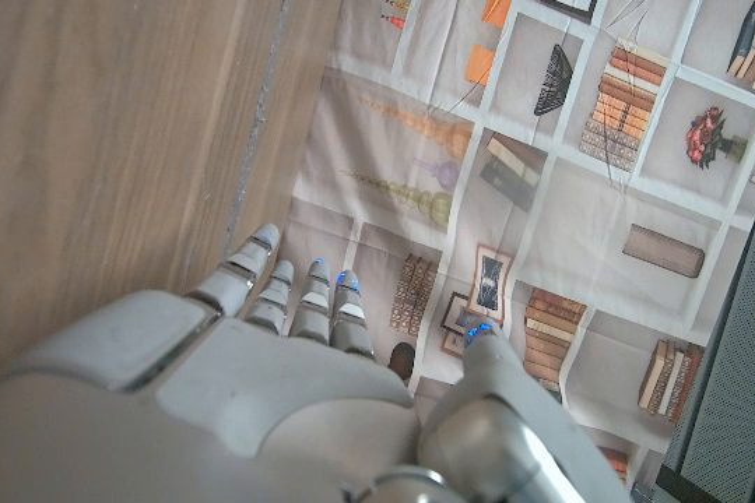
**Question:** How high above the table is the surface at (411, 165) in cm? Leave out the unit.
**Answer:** 18.1

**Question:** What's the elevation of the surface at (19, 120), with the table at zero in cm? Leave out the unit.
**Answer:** 0.0

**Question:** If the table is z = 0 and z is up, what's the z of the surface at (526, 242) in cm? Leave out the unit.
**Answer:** 41.7

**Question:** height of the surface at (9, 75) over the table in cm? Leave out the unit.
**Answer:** 0.0

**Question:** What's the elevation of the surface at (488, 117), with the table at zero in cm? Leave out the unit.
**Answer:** 28.6

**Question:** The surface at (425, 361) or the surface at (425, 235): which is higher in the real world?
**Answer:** surface at (425, 361)

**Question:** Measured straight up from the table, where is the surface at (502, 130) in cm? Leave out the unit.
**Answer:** 31.6

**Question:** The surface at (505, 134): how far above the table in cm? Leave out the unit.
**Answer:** 32.4

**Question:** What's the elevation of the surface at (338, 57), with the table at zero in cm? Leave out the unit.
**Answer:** 1.7

